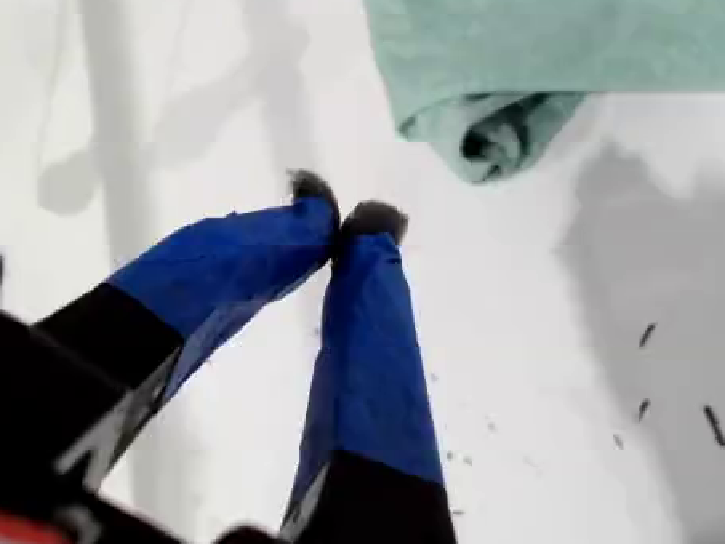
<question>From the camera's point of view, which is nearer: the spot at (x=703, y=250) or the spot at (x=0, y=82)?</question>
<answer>Closer: the spot at (x=703, y=250)</answer>
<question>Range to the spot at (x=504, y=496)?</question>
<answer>I'd estimate 0.311 m.</answer>
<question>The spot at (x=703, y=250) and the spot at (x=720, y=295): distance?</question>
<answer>Estimated: 0.016 m.</answer>
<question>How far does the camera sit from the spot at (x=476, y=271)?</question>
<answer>About 0.321 m.</answer>
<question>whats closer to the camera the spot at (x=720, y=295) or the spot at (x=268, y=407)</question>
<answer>Closer: the spot at (x=720, y=295)</answer>
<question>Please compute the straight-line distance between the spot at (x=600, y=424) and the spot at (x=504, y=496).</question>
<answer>Best guess: 0.050 m.</answer>
